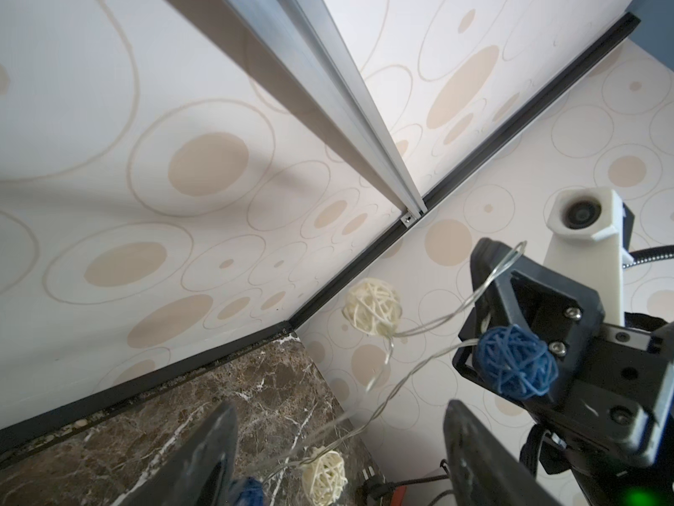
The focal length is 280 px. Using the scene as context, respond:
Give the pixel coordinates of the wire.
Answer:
(385,402)

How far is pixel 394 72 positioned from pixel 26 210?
26.7cm

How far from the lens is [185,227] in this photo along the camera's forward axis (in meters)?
0.245

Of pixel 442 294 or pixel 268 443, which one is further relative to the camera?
pixel 442 294

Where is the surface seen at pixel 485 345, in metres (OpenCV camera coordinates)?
(0.065, 0.038, 0.124)

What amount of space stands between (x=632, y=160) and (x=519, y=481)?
2.495 feet

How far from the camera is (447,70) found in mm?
296

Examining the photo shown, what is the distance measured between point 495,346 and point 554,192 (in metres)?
0.639

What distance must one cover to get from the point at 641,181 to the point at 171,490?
81.3cm

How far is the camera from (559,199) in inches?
7.80

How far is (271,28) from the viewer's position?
117 millimetres

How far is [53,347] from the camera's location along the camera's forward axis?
0.258m

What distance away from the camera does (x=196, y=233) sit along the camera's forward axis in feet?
0.853

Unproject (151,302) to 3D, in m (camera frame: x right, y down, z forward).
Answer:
(-0.199, 0.050, 0.305)

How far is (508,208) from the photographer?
62.8cm

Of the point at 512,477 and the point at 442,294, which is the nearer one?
the point at 512,477

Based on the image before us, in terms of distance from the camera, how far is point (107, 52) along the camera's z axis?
122 mm

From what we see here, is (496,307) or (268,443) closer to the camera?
(496,307)
